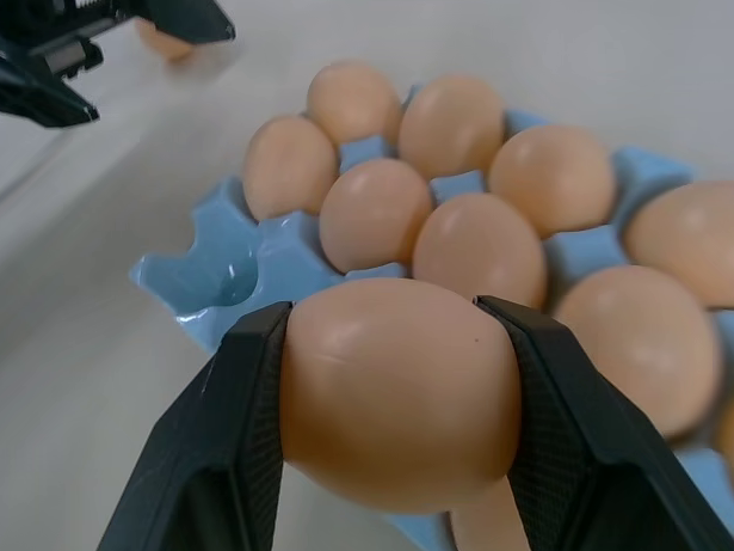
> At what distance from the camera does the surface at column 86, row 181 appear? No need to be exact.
28 centimetres
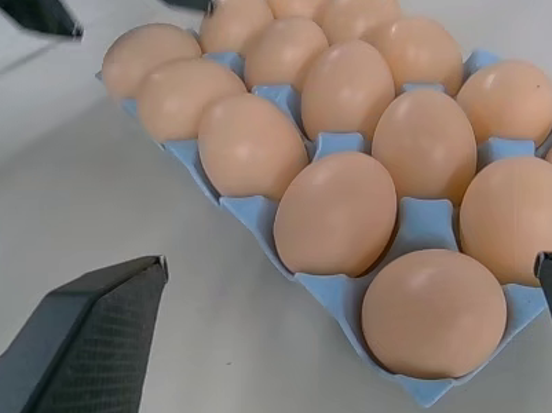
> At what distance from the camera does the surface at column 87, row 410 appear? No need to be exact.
7 centimetres
